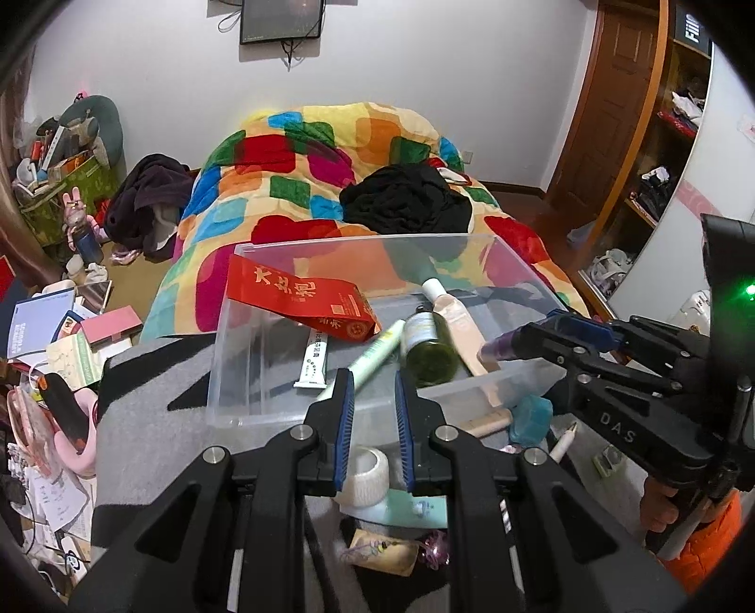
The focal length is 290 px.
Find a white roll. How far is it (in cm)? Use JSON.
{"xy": [365, 486], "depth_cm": 13.8}
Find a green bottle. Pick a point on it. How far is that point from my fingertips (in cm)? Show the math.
Where the fingertips would meet: at (377, 379), depth ≈ 13.1 cm
Green bottle: at (428, 354), depth ≈ 19.8 cm
Forward = object depth − fingertip depth = 19.8 − 13.1 = 6.7 cm
Right of the fingertips ≈ 3.5 cm
Down from the fingertips ≈ 0.0 cm
Distance = √(forward² + right² + down²) = √(6.7² + 3.5² + 0.0²) = 7.6 cm
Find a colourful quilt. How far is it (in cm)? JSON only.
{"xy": [271, 184], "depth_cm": 58.5}
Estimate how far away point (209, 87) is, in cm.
98.8
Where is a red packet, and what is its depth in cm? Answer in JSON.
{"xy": [334, 307], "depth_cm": 22.9}
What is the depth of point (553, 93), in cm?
143.2
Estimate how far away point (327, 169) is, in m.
0.685
